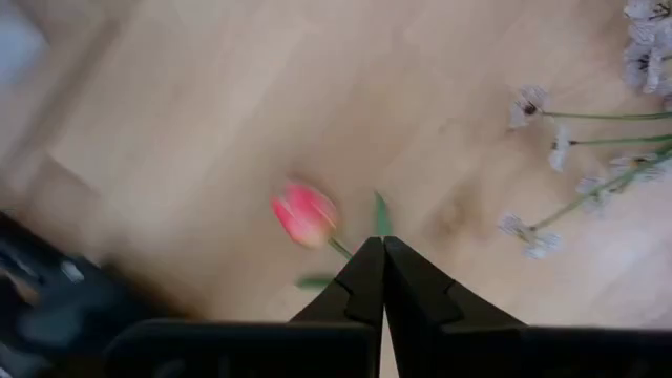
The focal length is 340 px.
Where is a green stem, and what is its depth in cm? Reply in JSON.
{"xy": [654, 116], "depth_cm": 23.0}
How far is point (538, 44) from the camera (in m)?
0.220
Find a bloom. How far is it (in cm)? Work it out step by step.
Location: (305, 209)
Edges: (283, 192), (329, 238)
Size in pixels = sqrt((329 - 283)**2 + (238 - 192)**2) = 65 px
Physical size ~ 4.2 cm
Depth = focal length * physical size / size in pixels = 340 * 4.2 / 65 = 22.0 cm
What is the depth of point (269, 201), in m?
0.241
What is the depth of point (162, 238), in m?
0.246
